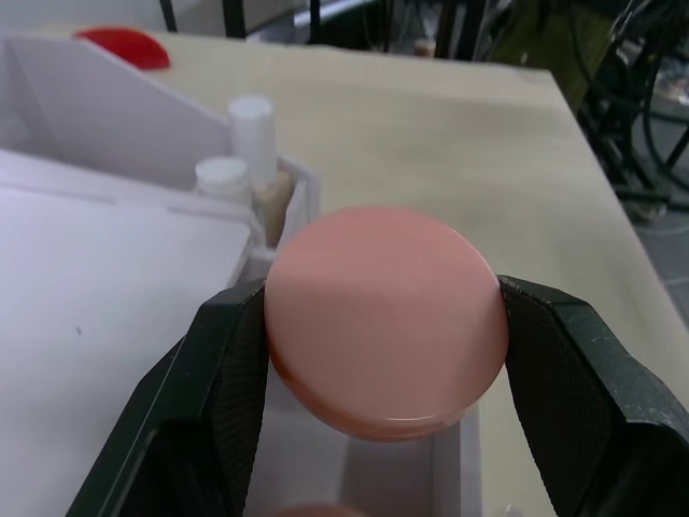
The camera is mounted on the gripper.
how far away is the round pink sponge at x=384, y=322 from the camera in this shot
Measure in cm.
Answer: 8.9 cm
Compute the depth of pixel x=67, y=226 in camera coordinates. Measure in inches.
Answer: 6.1 in
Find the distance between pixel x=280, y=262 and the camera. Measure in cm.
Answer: 9.7 cm
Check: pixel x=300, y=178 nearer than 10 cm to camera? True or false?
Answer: False
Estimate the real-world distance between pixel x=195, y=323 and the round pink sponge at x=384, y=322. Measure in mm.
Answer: 38 mm
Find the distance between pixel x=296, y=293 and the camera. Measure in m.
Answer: 0.092 m
